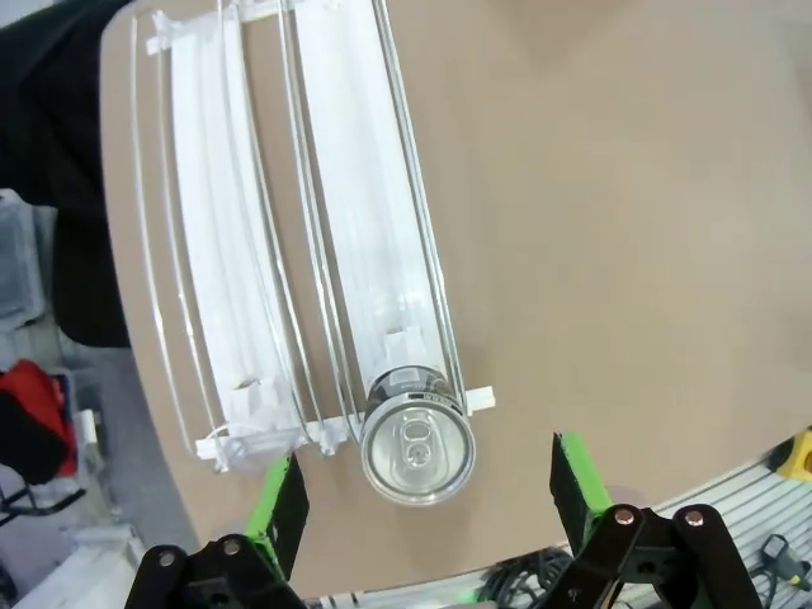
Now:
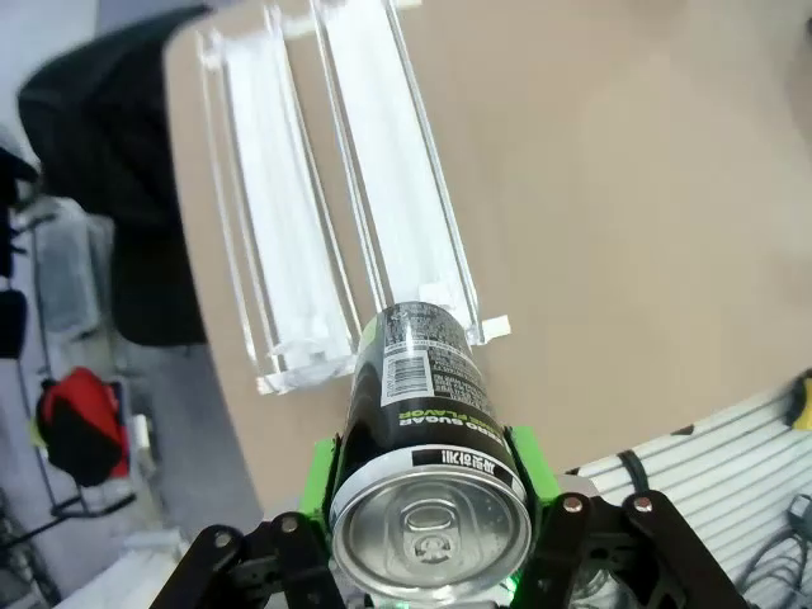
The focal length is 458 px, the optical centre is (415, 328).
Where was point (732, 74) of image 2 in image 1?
[764, 100]
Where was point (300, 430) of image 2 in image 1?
[248, 498]
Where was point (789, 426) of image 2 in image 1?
[772, 470]
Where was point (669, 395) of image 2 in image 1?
[665, 463]
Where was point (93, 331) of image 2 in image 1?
[38, 319]
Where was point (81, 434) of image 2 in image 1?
[27, 431]
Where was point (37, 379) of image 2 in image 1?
out of view
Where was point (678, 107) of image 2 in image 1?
[706, 135]
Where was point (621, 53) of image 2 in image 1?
[648, 65]
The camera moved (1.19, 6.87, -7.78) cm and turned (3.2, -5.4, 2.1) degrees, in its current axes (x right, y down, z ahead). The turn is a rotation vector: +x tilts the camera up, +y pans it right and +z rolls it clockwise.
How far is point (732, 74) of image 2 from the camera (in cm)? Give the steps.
In image 1: (764, 100)
Lens distortion: too large to triangulate
Estimated depth: about 39.8 cm
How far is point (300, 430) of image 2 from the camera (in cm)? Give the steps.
In image 1: (248, 498)
Lens distortion: too large to triangulate
Estimated depth: about 43.9 cm
